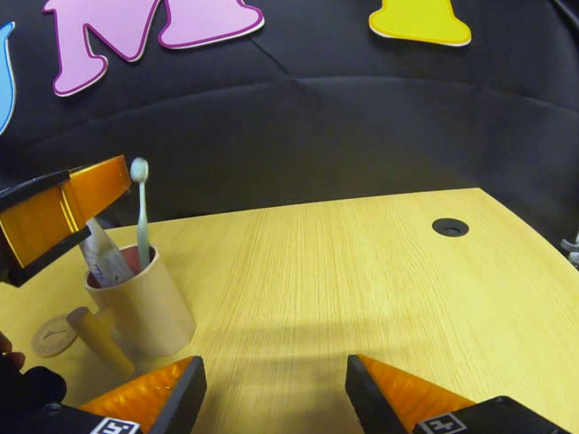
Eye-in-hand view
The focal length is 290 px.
Compare the depth of the point at [121, 52] and the point at [477, 138]. Which is farther?
Answer:
The point at [477, 138].
Could you estimate how much farther the point at [132, 356] is from the camera than the point at [111, 396]?
Answer:
Something like 13.1 cm.
What is the direct line distance between the point at [132, 356] and the point at [111, 396]?
Answer:
It's about 16.4 cm.
camera to the point at [461, 365] distance pls
Answer:
15.3 cm from the camera.
Any idea how far the point at [461, 365] is from the point at [365, 278]?
Answer:
It's about 14.3 cm.
Is it the point at [365, 278] or the point at [479, 93] that's closer to the camera?
Answer:
It's the point at [365, 278].
